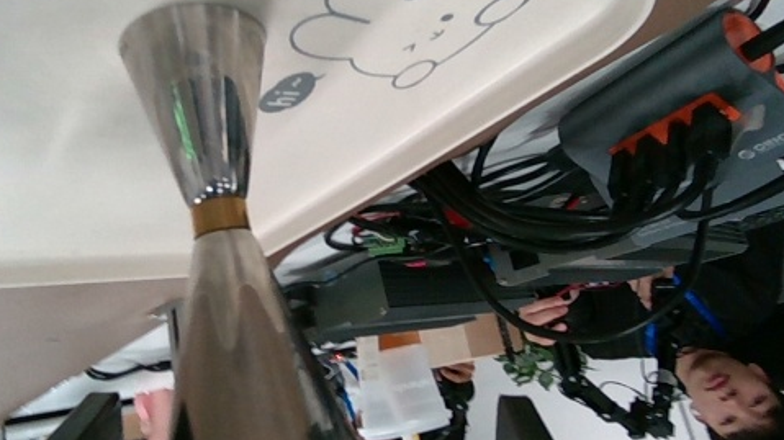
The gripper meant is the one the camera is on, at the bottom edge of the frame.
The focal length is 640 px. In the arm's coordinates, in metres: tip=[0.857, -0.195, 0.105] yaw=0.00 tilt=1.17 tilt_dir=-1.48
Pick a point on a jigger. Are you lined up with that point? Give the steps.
Jigger: pixel (257, 417)
Where the gripper would land if lowered vertically: (240, 71)
Error right in the image ≈ -0.007 m, after correcting for the viewing angle (in raw pixels, the point is right of the landing spot)
Error up in the image ≈ 0.036 m, after correcting for the viewing angle (in raw pixels, the point is below the landing spot)
Image right, in the arm's axes = (cos(yaw), sin(yaw)) = (cos(0.00), sin(0.00)) = (1.000, 0.000)
Image up, in the arm's axes = (-sin(yaw), cos(yaw)) = (0.000, 1.000)
Move = error right × image right + error up × image up = -0.007 × (1.000, 0.000) + 0.036 × (0.000, 1.000) = (-0.007, 0.036) m
New position = tip + move = (0.857, -0.195) + (-0.007, 0.036) = (0.850, -0.159) m
Length of the move = √((-0.007)² + 0.036²) = 0.037 m
Lined up (within 0.02 m)? 0.037 ≥ 0.02, so no
